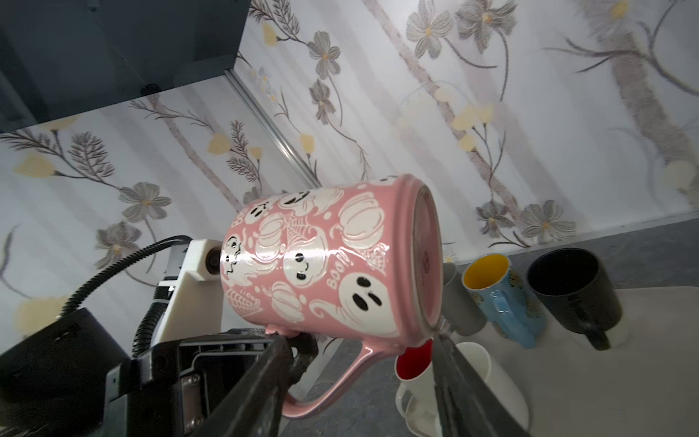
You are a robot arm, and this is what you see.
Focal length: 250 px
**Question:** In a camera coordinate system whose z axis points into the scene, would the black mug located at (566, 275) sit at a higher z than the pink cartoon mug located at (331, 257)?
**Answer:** Yes.

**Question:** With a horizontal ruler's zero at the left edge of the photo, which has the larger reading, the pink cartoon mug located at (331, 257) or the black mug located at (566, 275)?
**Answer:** The black mug.

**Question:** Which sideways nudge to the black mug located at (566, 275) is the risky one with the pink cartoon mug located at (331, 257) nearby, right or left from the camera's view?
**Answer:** Left.

